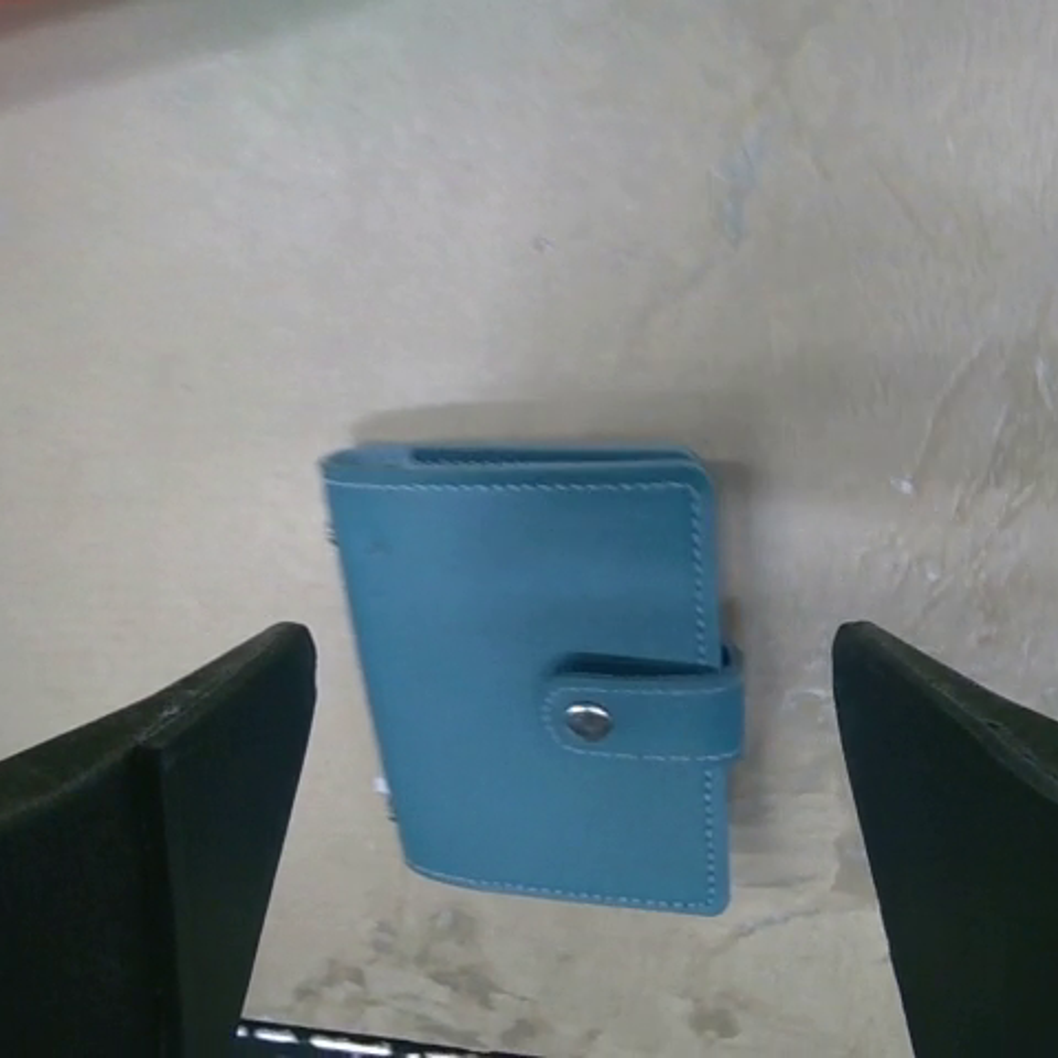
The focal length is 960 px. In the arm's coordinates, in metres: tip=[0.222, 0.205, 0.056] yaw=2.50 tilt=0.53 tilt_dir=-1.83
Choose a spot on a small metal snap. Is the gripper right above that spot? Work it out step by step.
Small metal snap: pixel (587, 717)
Spot straight below the gripper: (612, 557)
Error right in the image ≈ -0.003 m
Error up in the image ≈ -0.034 m
Image right, in the arm's axes = (cos(yaw), sin(yaw)) = (cos(2.50), sin(2.50)) = (-0.801, 0.598)
Image up, in the arm's axes = (-sin(yaw), cos(yaw)) = (-0.598, -0.801)
Move = error right × image right + error up × image up = -0.003 × (-0.801, 0.598) + (-0.034) × (-0.598, -0.801) = (0.023, 0.025) m
New position = tip + move = (0.222, 0.205) + (0.023, 0.025) = (0.245, 0.230) m
Length of the move = √(0.023² + 0.025²) = 0.034 m
Lined up (within 0.02 m)? 0.034 ≥ 0.02, so no
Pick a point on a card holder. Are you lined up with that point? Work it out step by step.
Card holder: pixel (527, 560)
Spot straight below the gripper: (612, 557)
Error right in the image ≈ -0.016 m
Error up in the image ≈ -0.002 m
Image right, in the arm's axes = (cos(yaw), sin(yaw)) = (cos(2.50), sin(2.50)) = (-0.801, 0.598)
Image up, in the arm's axes = (-sin(yaw), cos(yaw)) = (-0.598, -0.801)
Move = error right × image right + error up × image up = -0.016 × (-0.801, 0.598) + (-0.002) × (-0.598, -0.801) = (0.014, -0.008) m
New position = tip + move = (0.222, 0.205) + (0.014, -0.008) = (0.236, 0.197) m
Length of the move = √(0.014² + (-0.008)²) = 0.016 m
Lined up (within 0.02 m)? 0.016 < 0.02, so yes
